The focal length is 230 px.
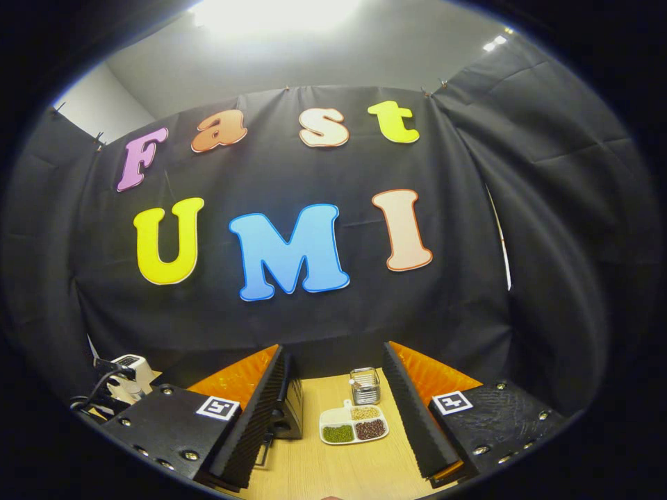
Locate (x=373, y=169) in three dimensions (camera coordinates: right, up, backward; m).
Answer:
(0.146, 0.330, -0.750)

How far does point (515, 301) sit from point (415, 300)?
0.44m

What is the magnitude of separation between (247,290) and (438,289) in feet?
2.19

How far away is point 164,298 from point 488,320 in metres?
1.24

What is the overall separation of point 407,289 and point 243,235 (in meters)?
0.59

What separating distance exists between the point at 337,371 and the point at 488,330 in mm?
630

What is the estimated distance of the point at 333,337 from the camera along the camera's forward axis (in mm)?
698

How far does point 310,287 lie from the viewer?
69.0cm

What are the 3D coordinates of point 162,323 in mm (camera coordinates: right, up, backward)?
(-617, -301, -584)

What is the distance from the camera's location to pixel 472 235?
716 mm

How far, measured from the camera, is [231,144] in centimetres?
69.8

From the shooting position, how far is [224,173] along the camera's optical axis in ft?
2.25

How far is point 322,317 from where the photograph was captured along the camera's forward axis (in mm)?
697

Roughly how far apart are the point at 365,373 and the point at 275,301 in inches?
15.29

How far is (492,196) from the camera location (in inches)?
27.19

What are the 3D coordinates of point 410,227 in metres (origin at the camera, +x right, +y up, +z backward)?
(0.270, 0.090, -0.740)

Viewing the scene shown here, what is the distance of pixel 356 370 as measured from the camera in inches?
23.40

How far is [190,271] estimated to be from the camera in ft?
2.11
